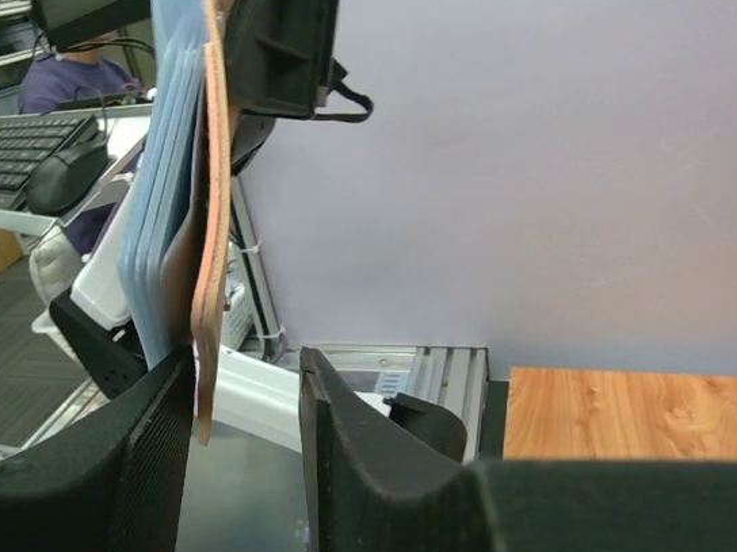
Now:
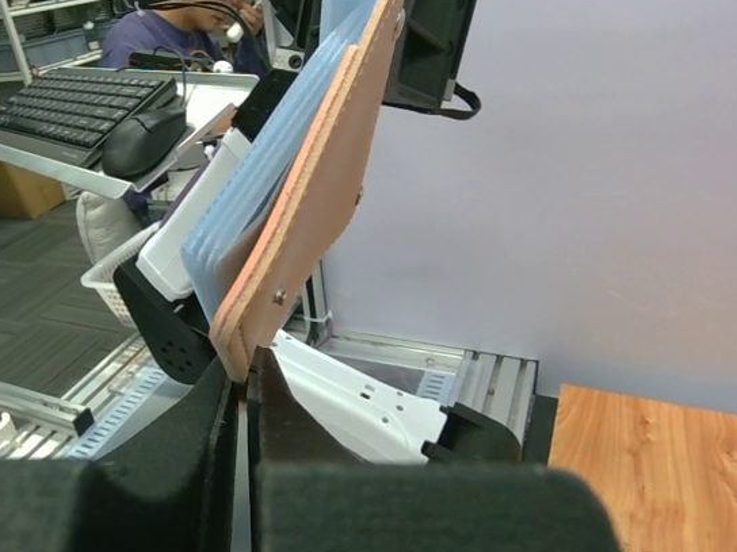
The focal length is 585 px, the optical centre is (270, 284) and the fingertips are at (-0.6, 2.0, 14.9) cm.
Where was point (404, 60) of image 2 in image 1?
[270, 72]
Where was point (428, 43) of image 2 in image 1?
[290, 56]
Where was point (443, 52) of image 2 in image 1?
[308, 62]
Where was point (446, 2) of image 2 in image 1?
[305, 15]
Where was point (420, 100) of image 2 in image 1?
[288, 109]
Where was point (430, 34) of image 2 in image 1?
[287, 47]
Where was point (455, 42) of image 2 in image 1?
[321, 52]
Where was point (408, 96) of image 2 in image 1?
[271, 106]
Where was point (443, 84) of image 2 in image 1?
[314, 92]
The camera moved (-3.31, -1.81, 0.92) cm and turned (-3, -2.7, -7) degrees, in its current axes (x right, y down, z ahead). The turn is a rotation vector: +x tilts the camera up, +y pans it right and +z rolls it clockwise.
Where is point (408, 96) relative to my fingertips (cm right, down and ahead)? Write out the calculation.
In image 1: (271, 106)
Lens distortion: small
Corrected for the turn = (271, 106) rotated by (3, 2.7, 7) degrees = (323, 75)
Parallax in x = 323 - 408 = -85 px
Pixels from centre = 323 - 270 = 53 px
Depth = (focal length * move right - pixels from centre * move ahead) / parallax = (585 * (-3.31) - 53 * 0.92) / (-85) = (-1936.35 - 48.76) / (-85) = -1985.11 / (-85) = 23.4 cm
Right of the camera = (x - centre x) * depth / focal length = (408 - 270) * 23.4 / 585 = 5.5 cm
Down from the camera = (y - centre y) * depth / focal length = (96 - 284) * 23.4 / 585 = -7.5 cm
Offset = (right, down, depth) - fingertips = (5.5, -7.5, 23.4) - (-0.6, 2.0, 14.9) = (6.1, -9.5, 8.5) cm
If I closed now, would that point be between the fingertips? no
